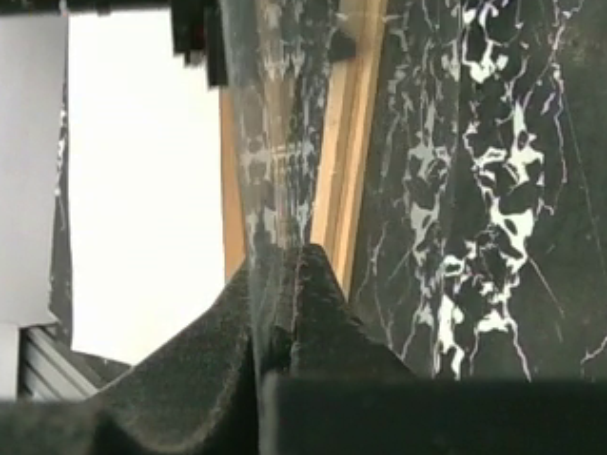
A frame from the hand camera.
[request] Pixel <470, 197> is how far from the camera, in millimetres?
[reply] The camera is 426 millimetres from pixel <470, 197>.
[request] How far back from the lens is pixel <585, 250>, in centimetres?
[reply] 37.3 centimetres, roughly.
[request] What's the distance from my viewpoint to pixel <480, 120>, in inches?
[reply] Depth: 16.5 inches.
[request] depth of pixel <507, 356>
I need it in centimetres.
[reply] It's roughly 41.1 centimetres from the lens.
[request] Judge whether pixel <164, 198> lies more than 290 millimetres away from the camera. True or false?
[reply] True
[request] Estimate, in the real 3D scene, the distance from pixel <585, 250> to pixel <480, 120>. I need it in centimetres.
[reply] About 8.8 centimetres apart.
